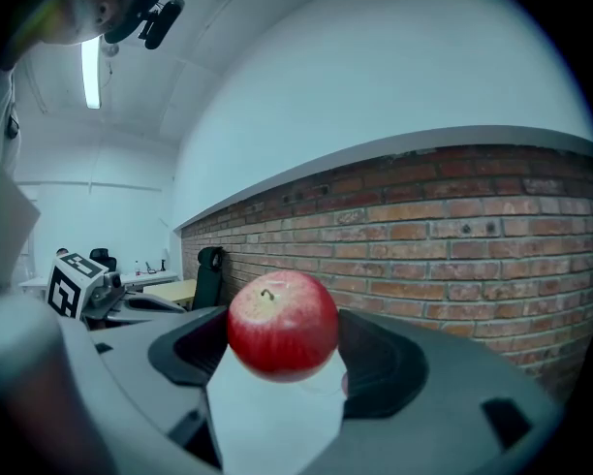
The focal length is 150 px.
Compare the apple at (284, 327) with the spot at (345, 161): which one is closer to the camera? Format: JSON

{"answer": "apple at (284, 327)"}

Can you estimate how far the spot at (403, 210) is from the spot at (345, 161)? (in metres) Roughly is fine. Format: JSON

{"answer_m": 0.23}

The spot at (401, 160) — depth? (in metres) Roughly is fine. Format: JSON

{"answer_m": 0.38}

